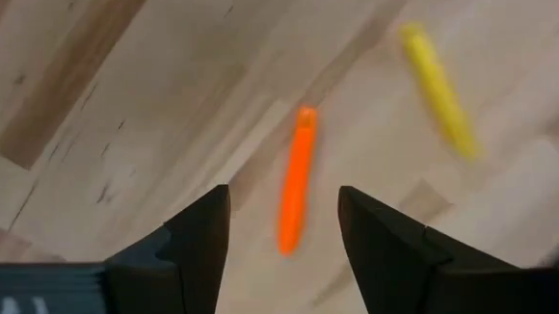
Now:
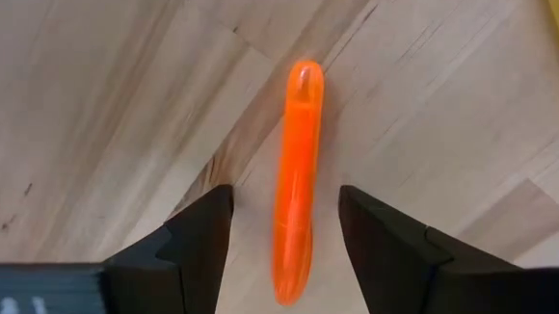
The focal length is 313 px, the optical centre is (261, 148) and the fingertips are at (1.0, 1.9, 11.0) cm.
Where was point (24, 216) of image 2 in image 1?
[122, 193]
